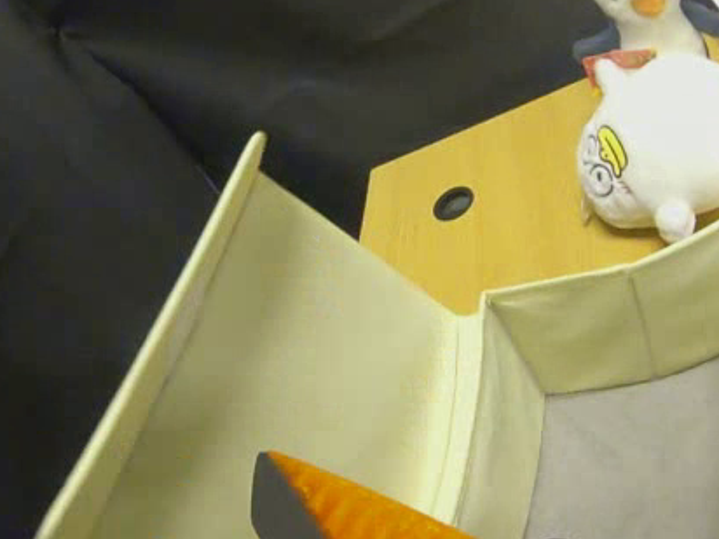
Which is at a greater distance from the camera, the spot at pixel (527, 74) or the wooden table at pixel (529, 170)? spot at pixel (527, 74)
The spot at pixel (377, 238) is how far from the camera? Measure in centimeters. 79.5
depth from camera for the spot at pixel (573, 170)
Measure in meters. 0.633
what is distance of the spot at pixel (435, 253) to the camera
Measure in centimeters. 69.7
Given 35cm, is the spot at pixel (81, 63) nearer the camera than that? no
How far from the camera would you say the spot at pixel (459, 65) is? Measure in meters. 0.803
